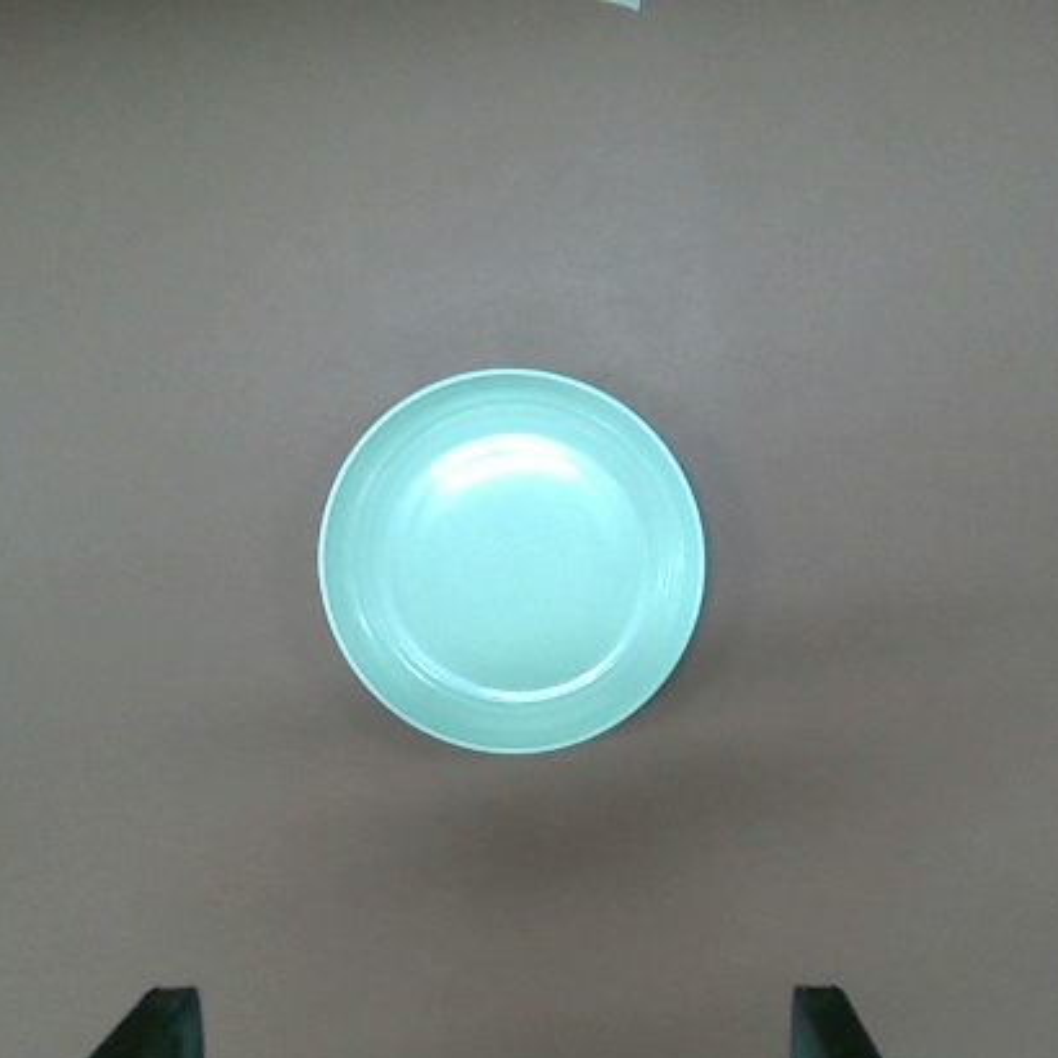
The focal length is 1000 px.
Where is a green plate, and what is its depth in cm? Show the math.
Location: (509, 558)
Edges: (318, 562), (705, 562)
Span in pixels = 705 - 318 = 387 px
True span ≈ 19.8 cm
Distance = focal length * true span / span in pixels = 1000 * 19.8 / 387 = 51.2 cm
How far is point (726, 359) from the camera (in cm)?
51.7
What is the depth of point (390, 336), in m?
0.52
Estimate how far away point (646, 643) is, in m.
0.53
